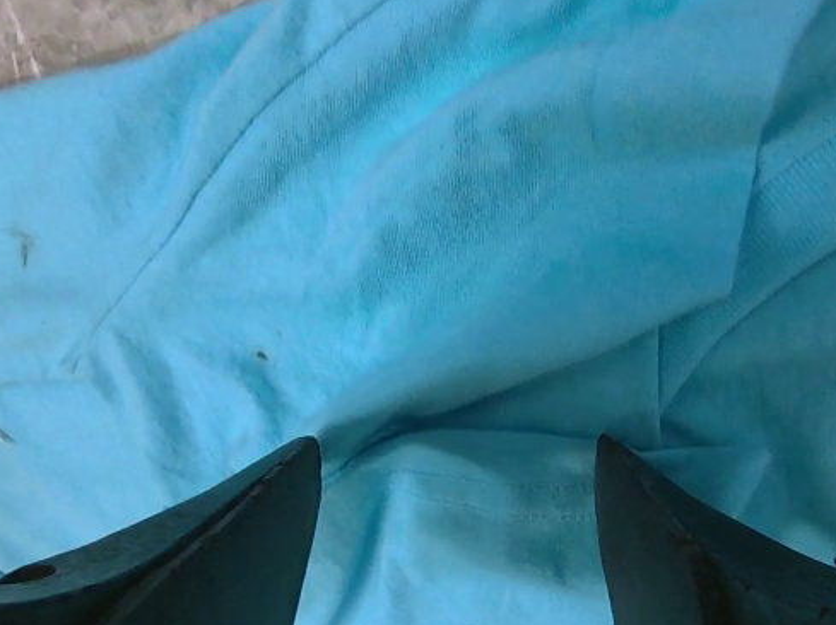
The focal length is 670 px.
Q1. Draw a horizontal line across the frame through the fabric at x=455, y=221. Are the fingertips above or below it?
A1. Below.

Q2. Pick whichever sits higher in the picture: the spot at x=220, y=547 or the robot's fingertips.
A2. The robot's fingertips.

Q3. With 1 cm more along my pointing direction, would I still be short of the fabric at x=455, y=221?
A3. Yep.

